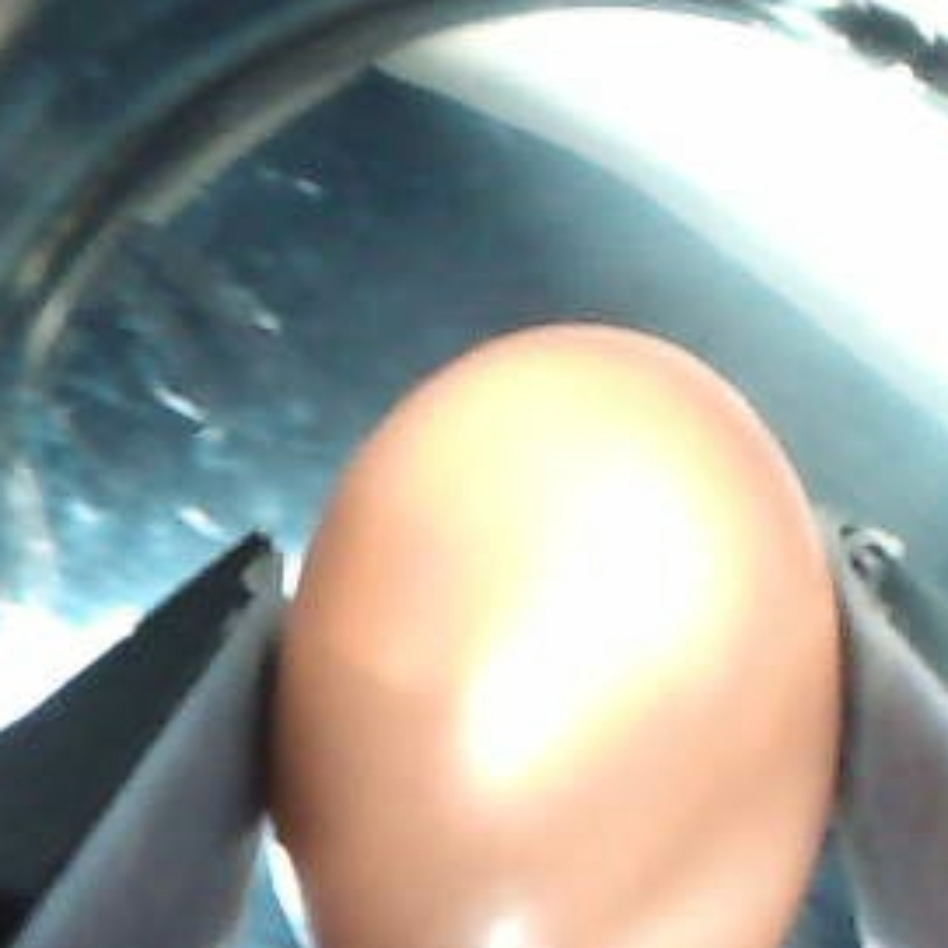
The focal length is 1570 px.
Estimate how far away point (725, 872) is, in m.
0.102
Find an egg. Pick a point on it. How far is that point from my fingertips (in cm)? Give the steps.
Where the fingertips would meet: at (572, 571), depth ~ 13.4 cm
Egg: at (557, 683), depth ~ 10.0 cm
Ahead = object depth - fingertip depth = 10.0 - 13.4 = -3.4 cm
Right of the fingertips ~ -0.1 cm
Down from the fingertips ~ 0.1 cm
Straight-line distance = sqrt(ahead**2 + right**2 + down**2) = sqrt((-3.4)**2 + (-0.1)**2 + 0.1**2) = 3.4 cm
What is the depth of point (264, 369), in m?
0.168
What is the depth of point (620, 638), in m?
0.102
